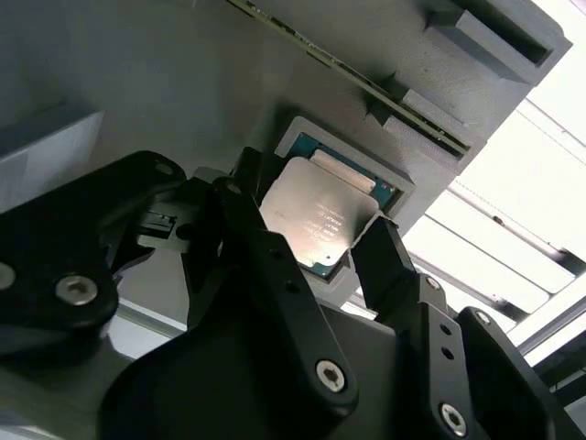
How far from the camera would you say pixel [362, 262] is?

about 14.3 centimeters

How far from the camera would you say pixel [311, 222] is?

about 15.1 centimeters

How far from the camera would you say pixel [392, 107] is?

about 12.1 centimeters

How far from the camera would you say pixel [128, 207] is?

about 8.5 centimeters

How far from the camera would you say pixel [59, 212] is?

about 7.3 centimeters

